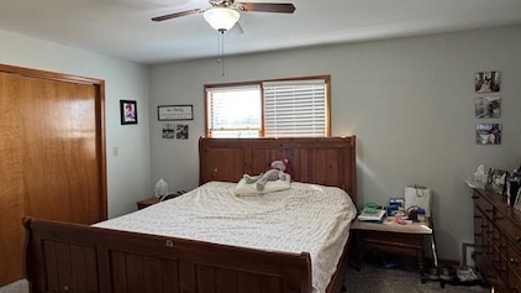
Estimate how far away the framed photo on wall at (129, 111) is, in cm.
452.0
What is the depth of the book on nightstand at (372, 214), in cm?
335.4
